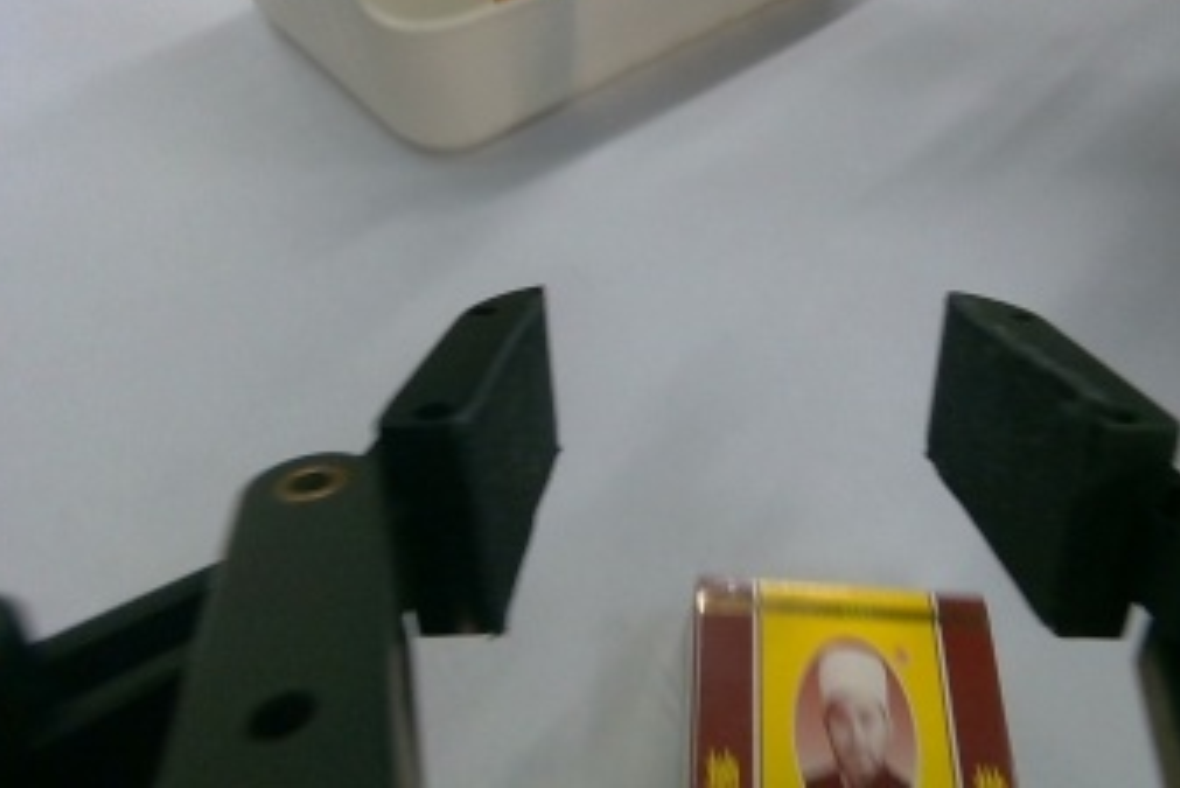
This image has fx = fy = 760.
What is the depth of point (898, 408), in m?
0.21
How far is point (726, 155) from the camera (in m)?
0.26
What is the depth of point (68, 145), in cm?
23.7
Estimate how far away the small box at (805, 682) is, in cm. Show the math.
Real span ≈ 5.7 cm
Edges: (695, 682), (996, 682)
Span in the image = 996 - 695 = 301 px
Depth = focal length × real span / span in the image = 760 × 5.7 / 301 = 14.4 cm
